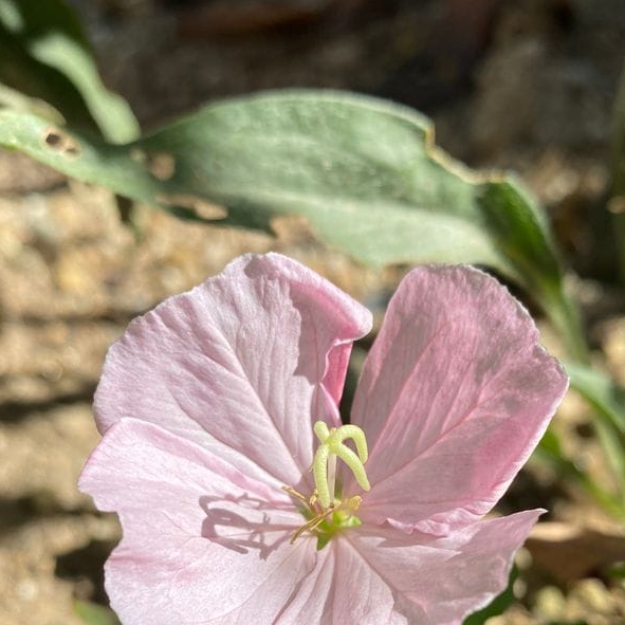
Prompt: how wide would u say the flower center near 328,484 is
I need it in cm. Roughly is fine.
Response: 1

Prompt: how far is it the pale pink flower near 306,478 to the veined leaf near 312,181
I need it in cm. Roughly is fine.
Response: 6

Prompt: nearer the camera? the pale pink flower near 306,478 or the veined leaf near 312,181
Response: pale pink flower

